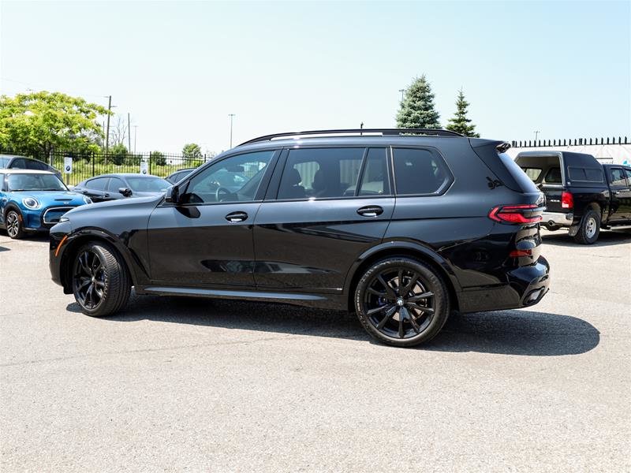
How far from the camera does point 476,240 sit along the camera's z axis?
4.85 m

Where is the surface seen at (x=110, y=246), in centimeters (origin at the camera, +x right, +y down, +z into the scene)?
(-204, 10, 614)

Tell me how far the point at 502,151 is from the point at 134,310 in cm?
403

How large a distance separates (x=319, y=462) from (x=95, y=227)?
3969mm

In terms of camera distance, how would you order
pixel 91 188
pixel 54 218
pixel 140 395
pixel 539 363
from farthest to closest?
1. pixel 91 188
2. pixel 54 218
3. pixel 539 363
4. pixel 140 395

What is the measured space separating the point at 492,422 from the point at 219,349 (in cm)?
235

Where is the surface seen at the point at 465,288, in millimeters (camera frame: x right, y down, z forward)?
(1192, 410, 4883)

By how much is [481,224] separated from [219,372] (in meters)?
2.32

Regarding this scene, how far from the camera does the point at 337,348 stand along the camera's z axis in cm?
511

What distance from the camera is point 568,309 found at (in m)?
6.66

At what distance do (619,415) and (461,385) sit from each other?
98 centimetres

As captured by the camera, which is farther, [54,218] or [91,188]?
[91,188]

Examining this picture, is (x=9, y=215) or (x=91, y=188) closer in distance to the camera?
(x=9, y=215)

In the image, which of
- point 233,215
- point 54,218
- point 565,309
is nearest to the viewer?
point 233,215

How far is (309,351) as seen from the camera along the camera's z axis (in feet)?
16.4

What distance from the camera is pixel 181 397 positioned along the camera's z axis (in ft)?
13.0

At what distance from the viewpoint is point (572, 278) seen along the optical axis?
8.78m

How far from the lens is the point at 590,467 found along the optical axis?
303 cm

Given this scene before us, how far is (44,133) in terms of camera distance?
44.0m

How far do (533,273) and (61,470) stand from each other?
3678mm

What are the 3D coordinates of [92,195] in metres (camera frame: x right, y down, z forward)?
(-5.64, -1.03, 15.59)

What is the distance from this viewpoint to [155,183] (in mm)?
15438

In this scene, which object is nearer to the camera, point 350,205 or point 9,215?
point 350,205
